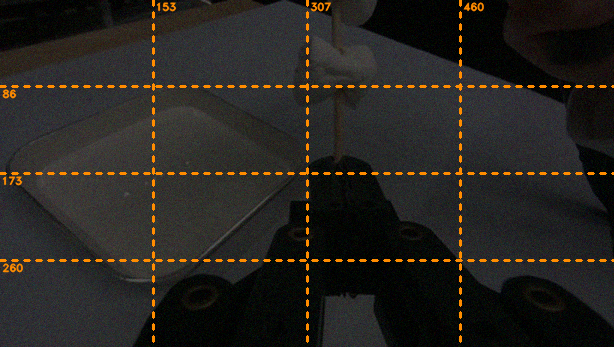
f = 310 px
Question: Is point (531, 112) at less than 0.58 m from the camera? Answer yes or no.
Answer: Yes

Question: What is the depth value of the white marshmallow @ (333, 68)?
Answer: 0.106 m

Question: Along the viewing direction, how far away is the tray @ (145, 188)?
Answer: 0.214 m

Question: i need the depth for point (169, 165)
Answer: 0.232 m

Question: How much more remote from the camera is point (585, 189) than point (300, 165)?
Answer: 0.061 m

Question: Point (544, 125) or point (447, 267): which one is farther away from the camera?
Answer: Point (544, 125)

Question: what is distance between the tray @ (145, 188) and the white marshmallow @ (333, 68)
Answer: 0.167 m

